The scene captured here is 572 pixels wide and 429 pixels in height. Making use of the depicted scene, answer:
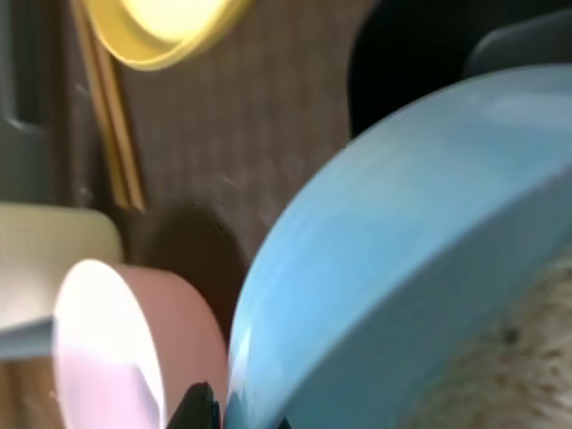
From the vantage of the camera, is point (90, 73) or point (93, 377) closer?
point (93, 377)

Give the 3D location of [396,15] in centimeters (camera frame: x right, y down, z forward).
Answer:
(2.9, -5.4, 16.7)

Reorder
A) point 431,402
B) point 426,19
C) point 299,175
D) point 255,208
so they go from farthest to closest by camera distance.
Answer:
1. point 255,208
2. point 299,175
3. point 426,19
4. point 431,402

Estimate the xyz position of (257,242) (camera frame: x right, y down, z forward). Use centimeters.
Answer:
(-1.3, 1.2, 26.5)

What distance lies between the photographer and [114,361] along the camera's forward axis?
0.336m

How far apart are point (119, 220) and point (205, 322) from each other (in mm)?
113

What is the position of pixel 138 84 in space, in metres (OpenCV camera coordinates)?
(-0.086, -0.075, 0.341)

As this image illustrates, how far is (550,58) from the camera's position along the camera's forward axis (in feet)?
0.552

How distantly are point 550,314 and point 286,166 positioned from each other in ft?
0.431

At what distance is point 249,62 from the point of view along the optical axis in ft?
0.867

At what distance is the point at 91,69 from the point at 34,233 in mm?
117

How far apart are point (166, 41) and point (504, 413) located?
24.4 cm

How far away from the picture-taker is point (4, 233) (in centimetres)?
31.8

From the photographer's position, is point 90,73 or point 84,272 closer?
point 84,272

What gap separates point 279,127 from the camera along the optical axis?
0.252 m

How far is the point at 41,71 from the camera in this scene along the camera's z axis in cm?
44.5

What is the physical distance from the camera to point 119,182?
1.174 feet

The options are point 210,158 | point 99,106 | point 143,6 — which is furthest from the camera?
point 99,106

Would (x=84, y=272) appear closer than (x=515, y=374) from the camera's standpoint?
No

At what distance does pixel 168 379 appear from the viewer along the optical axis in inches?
9.79

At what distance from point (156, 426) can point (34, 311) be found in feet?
0.314

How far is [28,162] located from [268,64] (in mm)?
255

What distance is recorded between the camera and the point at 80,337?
1.068ft
